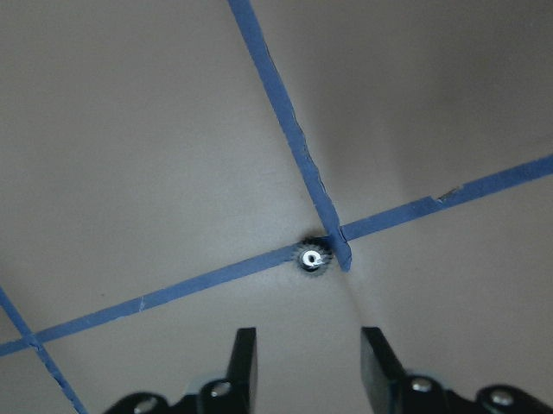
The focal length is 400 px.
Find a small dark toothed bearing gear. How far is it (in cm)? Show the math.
Location: (314, 254)
Edges: (302, 243), (325, 269)
Apparent size = √((325 - 302)² + (269 - 243)²) = 35 px
Actual size ≈ 2.1 cm
Depth = focal length × actual size / apparent size = 400 × 2.1 / 35 = 24.0 cm
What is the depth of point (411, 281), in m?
0.231
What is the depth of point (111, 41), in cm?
21.6
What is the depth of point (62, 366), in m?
0.302
